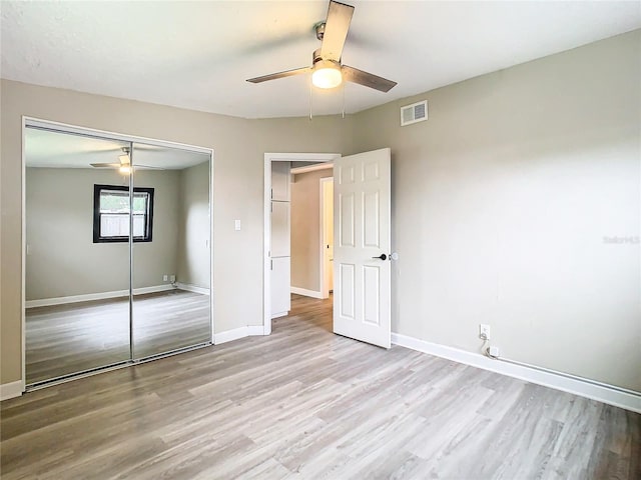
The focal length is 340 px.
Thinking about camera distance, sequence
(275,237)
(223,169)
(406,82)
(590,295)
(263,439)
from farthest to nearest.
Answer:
(275,237) > (223,169) > (406,82) > (590,295) > (263,439)

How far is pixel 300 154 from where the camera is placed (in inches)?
157

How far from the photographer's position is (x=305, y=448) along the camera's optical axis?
1.93 meters

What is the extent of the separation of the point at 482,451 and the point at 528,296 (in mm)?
1366

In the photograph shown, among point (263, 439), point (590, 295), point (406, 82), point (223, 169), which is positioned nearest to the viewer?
point (263, 439)

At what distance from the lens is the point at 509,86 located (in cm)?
283

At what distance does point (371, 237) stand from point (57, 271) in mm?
2910

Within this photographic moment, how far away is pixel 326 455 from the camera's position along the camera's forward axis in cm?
187

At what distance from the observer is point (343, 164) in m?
3.88

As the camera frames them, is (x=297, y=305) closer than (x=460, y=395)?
No

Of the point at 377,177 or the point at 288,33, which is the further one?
the point at 377,177

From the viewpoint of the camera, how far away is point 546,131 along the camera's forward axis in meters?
2.65

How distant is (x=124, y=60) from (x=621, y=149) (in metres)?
3.56

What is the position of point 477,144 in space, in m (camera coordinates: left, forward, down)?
(-1.40, 3.02, -0.85)

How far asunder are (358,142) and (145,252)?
2.60 meters

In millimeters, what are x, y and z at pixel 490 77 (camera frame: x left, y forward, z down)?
(-1462, 2922, -1402)

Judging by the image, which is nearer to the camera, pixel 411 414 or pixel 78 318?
pixel 411 414

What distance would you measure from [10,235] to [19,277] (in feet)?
1.09

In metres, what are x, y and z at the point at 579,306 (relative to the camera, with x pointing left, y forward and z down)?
(-1.92, 2.52, 0.49)

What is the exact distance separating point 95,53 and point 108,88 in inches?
23.6

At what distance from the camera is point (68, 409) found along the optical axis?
2.38 meters

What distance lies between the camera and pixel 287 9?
195cm

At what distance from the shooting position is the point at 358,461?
1823mm
